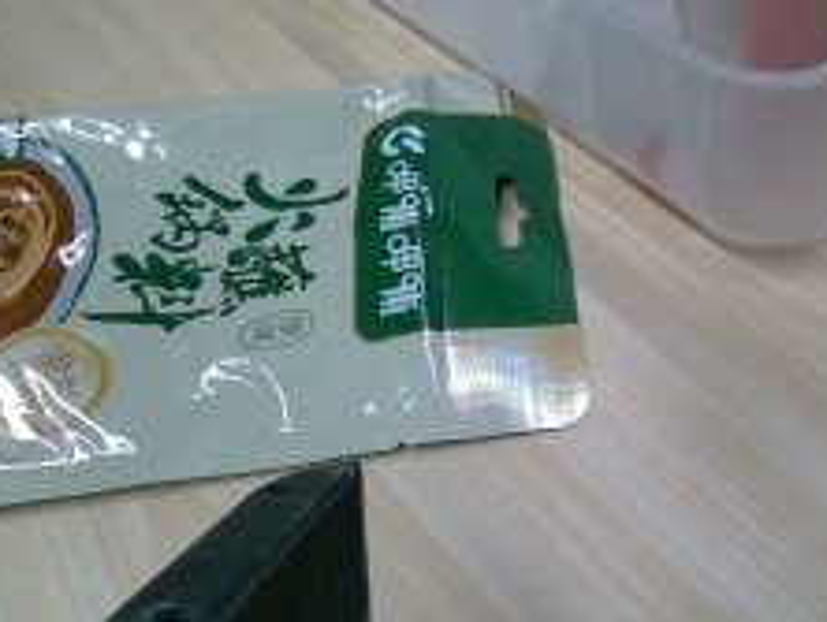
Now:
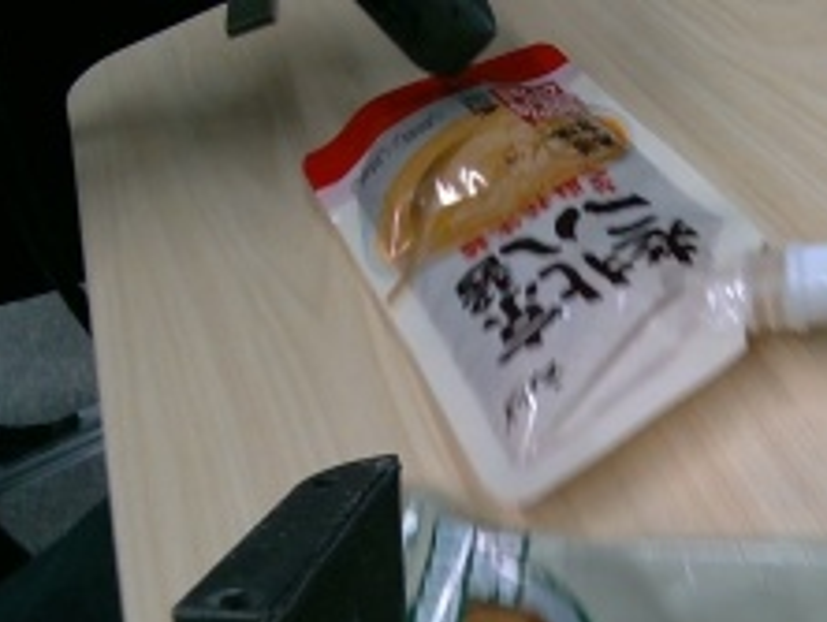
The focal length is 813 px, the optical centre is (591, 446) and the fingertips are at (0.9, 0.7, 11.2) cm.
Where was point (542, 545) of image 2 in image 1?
[34, 121]
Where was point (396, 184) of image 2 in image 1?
out of view
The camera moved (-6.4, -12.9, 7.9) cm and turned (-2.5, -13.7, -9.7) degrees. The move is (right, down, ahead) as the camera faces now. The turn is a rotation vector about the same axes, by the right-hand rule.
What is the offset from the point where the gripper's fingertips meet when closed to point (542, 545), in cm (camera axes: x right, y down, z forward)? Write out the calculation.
Same point in image 1: (34, 121)
Lens distortion: small
Corrected for the turn = (34, 121) rotated by (2.5, 13.7, 9.7) degrees = (332, 53)
Parallax in y = 53 - 545 = -492 px
Pixels from centre = 53 - 446 = -393 px
Depth = (focal length * move down - pixels from centre * move ahead) / parallax = (813 * (-12.9) - (-393) * 7.9) / (-492) = (-10487.7 - (-3104.7)) / (-492) = -7383 / (-492) = 15.0 cm
Right of the camera = (x - centre x) * depth / focal length = (542 - 591) * 15.0 / 813 = -0.9 cm
Down from the camera = (y - centre y) * depth / focal length = (545 - 446) * 15.0 / 813 = 1.8 cm
From the fingertips = (right, down, depth) - fingertips = (-0.9, 1.8, 15.0) - (0.9, 0.7, 11.2) = (-1.8, 1.1, 3.8) cm
Is that point where the fingertips would close? no
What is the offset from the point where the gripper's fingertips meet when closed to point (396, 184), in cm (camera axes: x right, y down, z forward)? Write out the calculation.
Same point in image 1: out of view, so can't triangulate
Depth by eye: about 23.5 cm
Right of the camera = (x - centre x) * depth / focal length = (396 - 591) * 23.5 / 813 = -5.6 cm
Down from the camera = (y - centre y) * depth / focal length = (184 - 446) * 23.5 / 813 = -7.6 cm
From the fingertips = (right, down, depth) - fingertips = (-5.6, -7.6, 23.5) - (0.9, 0.7, 11.2) = (-6.5, -8.3, 12.3) cm
Is that point where the fingertips would close? no
